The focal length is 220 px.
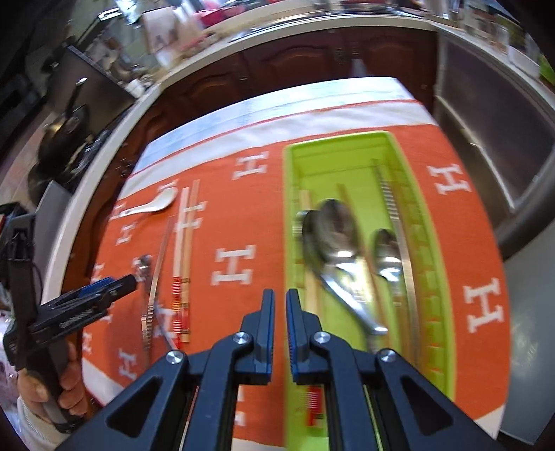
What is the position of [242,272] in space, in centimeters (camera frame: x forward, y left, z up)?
(22.3, 3.7, -5.0)

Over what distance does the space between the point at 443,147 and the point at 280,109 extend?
0.289 m

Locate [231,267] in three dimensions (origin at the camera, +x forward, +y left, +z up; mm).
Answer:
(231, 51, -46)

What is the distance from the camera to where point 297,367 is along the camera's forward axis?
6.5 cm

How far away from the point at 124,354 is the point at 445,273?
0.417m

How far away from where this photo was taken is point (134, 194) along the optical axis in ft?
1.314

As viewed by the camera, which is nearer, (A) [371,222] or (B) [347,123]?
(A) [371,222]

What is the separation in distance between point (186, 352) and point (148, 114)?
2.583ft

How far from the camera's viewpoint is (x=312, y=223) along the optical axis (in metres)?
0.195

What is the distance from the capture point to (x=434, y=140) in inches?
8.92

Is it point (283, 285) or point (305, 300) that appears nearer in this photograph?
point (305, 300)

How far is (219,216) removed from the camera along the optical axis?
0.896 feet

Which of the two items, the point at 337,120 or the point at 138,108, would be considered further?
the point at 138,108

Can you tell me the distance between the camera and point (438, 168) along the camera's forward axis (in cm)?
20.5

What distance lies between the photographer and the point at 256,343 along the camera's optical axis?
76mm

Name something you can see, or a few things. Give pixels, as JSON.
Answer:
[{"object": "white sleeve", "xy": [34, 425]}]

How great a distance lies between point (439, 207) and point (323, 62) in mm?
716

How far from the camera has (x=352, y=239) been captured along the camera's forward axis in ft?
0.600
